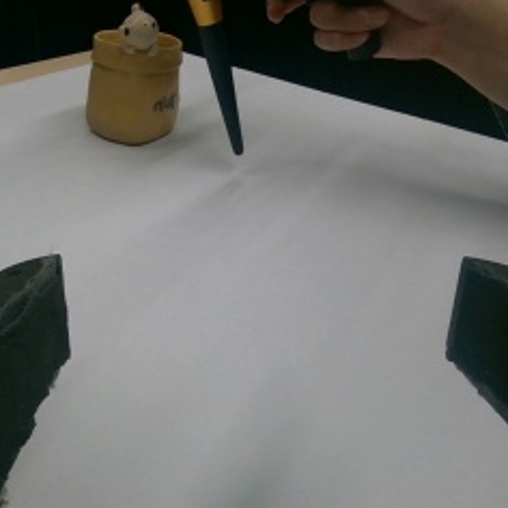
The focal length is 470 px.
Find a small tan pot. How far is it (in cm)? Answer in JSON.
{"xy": [132, 87], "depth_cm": 37.3}
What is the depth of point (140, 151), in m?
0.391
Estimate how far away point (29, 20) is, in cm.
120.2
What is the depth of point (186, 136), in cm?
42.8
